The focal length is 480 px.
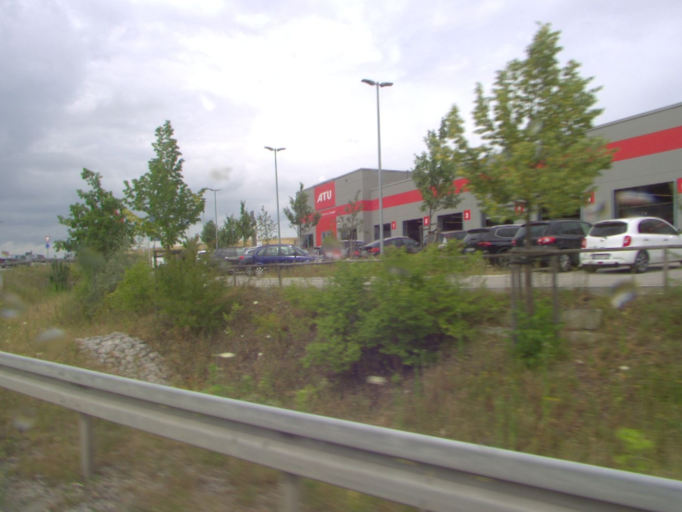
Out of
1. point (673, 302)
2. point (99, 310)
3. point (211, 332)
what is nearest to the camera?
point (673, 302)

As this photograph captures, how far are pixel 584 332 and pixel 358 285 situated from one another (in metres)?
4.16

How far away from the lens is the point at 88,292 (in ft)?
75.0

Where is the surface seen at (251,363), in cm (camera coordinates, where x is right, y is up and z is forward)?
(-212, -245, 1126)

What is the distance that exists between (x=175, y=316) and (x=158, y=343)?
3.05 feet

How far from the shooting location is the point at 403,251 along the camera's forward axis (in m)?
9.41

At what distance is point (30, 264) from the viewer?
167ft

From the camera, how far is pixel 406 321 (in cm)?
892

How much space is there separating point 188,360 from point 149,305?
4.46m

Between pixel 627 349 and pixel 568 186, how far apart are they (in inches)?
125

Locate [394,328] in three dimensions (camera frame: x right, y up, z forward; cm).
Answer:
(98, -129, 878)

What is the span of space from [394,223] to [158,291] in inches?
1348

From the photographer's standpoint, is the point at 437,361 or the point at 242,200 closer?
the point at 437,361

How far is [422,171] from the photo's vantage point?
1740cm

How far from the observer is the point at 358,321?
9491mm

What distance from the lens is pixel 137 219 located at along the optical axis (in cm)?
1287

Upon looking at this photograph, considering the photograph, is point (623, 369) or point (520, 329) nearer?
point (623, 369)

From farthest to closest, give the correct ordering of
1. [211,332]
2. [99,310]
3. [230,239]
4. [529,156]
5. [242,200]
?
[230,239]
[242,200]
[99,310]
[211,332]
[529,156]

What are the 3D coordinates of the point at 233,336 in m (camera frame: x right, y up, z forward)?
(-2.83, -2.03, 12.44)

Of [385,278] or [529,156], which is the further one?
[385,278]

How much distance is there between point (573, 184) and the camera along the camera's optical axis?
6214mm

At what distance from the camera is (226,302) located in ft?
43.4

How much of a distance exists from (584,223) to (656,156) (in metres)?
4.84
